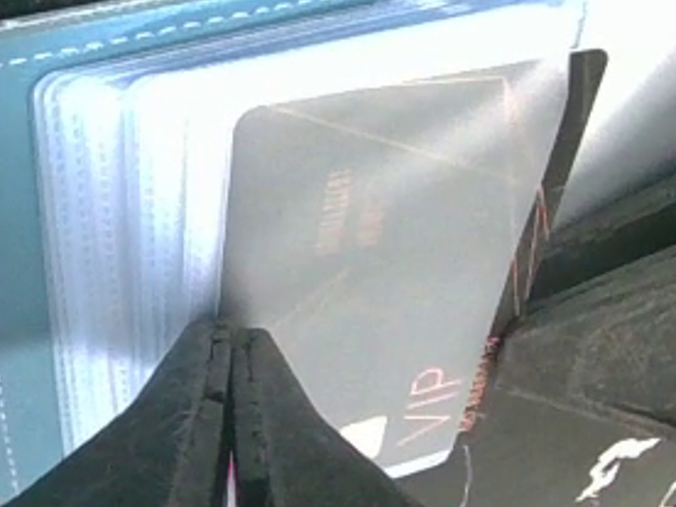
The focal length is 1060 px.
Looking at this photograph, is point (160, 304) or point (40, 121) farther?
point (160, 304)

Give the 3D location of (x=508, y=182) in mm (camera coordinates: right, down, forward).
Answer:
(25, -11, 160)

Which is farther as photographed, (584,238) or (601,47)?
(584,238)

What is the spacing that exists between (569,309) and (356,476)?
90 millimetres

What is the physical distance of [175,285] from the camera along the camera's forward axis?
14.5 cm

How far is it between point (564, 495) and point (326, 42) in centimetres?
18.7

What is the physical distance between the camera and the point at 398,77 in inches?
5.44

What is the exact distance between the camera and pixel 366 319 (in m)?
0.164

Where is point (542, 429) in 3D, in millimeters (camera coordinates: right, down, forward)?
(47, 41, 253)

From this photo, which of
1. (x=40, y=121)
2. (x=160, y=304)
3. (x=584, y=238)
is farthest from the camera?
(x=584, y=238)

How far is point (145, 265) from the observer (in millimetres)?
142

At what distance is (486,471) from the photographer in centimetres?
25.4

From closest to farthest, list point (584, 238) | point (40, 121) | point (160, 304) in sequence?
1. point (40, 121)
2. point (160, 304)
3. point (584, 238)

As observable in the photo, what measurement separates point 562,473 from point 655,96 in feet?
0.419

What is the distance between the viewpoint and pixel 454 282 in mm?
168

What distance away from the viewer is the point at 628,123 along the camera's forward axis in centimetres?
17.5

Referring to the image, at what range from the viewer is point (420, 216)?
6.11 inches

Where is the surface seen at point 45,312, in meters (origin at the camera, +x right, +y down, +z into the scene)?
(-0.041, 0.008, 0.145)

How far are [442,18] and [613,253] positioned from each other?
6.3 centimetres

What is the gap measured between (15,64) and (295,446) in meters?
0.056

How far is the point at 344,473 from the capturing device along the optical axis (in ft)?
0.300
